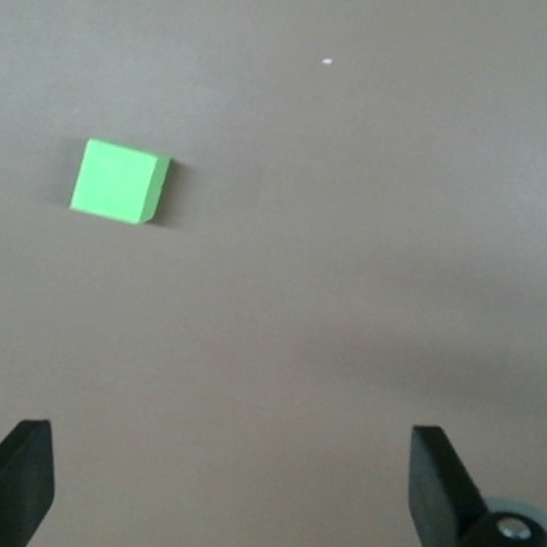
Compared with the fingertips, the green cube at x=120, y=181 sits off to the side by 115mm left.
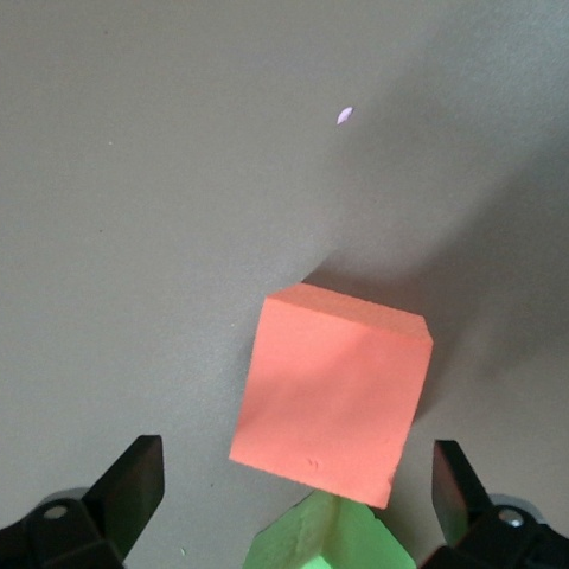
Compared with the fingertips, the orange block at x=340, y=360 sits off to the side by 15mm right.
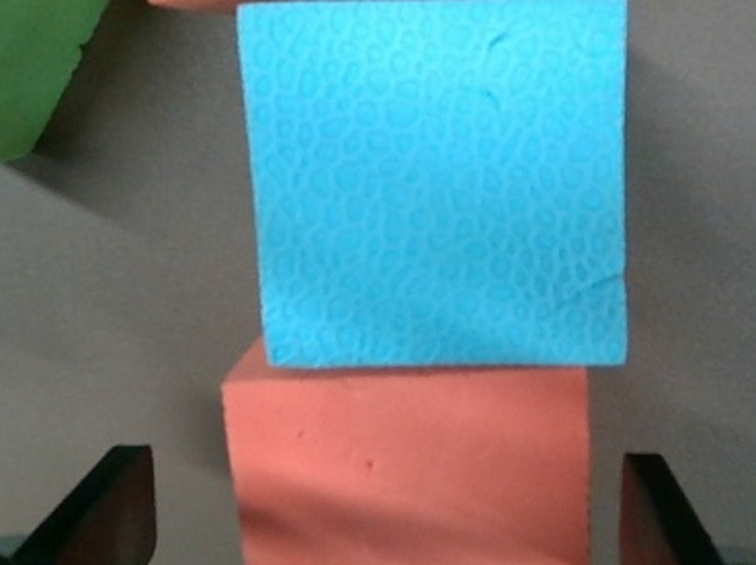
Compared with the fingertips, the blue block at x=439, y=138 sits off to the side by 11mm right.
